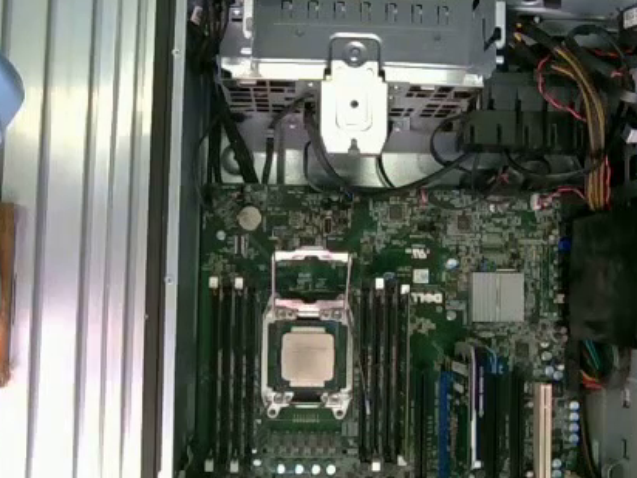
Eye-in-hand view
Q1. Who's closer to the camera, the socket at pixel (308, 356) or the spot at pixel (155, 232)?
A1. spot at pixel (155, 232)

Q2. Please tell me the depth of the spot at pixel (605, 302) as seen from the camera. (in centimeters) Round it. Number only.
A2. 44

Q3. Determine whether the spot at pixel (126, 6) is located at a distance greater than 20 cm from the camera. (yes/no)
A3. yes

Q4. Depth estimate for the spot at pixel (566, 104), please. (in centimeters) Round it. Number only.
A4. 45

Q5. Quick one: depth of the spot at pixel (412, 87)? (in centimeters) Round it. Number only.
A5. 47

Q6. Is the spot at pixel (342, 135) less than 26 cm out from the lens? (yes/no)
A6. no

